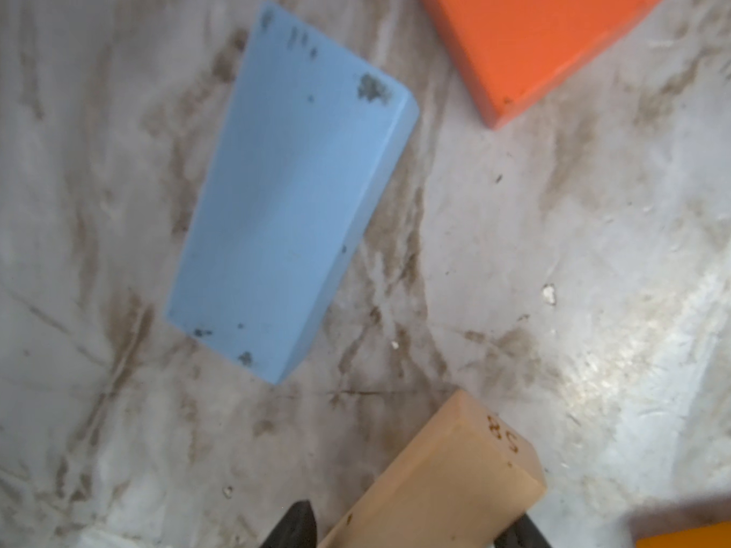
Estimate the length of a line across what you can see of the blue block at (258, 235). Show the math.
Real span ≈ 6.0 cm
Edges: (207, 345), (346, 50)
Apparent span = √((346 − 207)² + (345 − 50)²) = 326 px
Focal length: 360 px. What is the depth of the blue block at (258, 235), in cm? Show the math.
Depth = focal length × real span ÷ apparent span = 360 × 6.0 ÷ 326 = 6.6 cm
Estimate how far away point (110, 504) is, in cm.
11.7
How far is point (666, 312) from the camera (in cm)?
7.7
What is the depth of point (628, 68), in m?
0.067
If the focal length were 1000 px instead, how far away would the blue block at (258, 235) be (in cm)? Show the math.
Depth = focal length × real span ÷ apparent span = 1000 × 6.0 ÷ 326 = 18.4 cm
